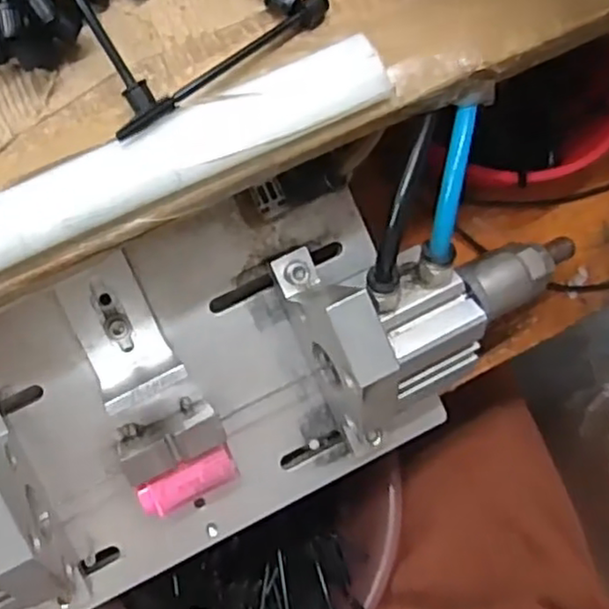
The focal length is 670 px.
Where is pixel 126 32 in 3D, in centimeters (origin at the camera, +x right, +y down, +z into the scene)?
(-7.2, -11.0, 25.3)

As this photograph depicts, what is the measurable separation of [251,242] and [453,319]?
0.10 m

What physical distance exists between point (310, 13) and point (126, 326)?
0.540 ft

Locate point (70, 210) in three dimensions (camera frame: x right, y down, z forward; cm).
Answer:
(-8.5, -3.4, 22.9)

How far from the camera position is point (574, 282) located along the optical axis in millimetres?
423

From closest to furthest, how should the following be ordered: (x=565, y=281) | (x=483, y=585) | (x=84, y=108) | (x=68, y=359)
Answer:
(x=84, y=108) < (x=68, y=359) < (x=565, y=281) < (x=483, y=585)

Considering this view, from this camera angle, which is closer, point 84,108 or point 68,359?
point 84,108

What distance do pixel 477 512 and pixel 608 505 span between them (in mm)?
270

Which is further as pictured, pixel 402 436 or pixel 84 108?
pixel 402 436

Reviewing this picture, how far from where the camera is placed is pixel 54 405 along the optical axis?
315mm

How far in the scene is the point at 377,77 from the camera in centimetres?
25.8

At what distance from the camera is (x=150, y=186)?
23.5 centimetres

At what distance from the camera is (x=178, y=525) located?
1.118ft

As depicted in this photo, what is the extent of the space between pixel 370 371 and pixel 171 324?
0.10 m

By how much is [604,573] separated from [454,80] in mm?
657

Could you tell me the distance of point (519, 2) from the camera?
10.96 inches

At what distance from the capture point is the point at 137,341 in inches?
12.58

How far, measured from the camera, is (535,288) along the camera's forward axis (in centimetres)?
34.1

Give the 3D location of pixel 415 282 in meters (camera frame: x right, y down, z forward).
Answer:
(0.047, -0.011, 0.310)

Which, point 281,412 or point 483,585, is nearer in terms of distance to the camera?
point 281,412

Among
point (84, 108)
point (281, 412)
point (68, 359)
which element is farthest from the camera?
point (281, 412)

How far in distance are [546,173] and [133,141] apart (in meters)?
0.26

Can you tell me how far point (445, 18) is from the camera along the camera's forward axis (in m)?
0.27
